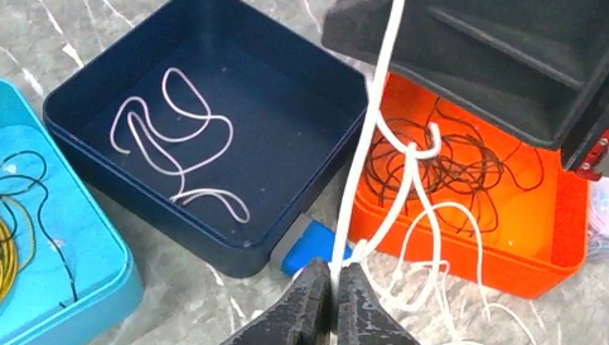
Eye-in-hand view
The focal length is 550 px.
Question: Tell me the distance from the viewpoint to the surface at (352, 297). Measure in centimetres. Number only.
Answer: 10.8

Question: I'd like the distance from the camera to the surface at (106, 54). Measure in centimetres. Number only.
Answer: 42.4

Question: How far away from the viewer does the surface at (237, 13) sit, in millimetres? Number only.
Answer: 478

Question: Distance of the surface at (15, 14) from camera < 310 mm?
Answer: no

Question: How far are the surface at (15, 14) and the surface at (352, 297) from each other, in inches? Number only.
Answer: 19.8

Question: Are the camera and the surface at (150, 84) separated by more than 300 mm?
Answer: yes

